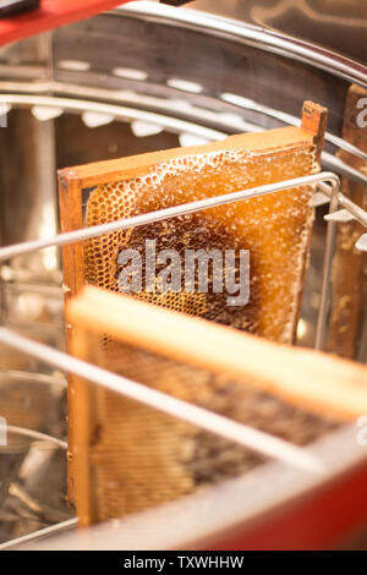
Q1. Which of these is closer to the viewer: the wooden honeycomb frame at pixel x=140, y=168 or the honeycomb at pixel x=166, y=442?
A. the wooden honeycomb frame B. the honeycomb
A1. B

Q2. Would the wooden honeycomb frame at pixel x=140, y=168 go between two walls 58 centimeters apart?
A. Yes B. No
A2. A

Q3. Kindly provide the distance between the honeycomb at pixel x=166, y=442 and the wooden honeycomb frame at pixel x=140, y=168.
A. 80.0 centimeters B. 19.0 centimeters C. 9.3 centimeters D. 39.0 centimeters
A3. D

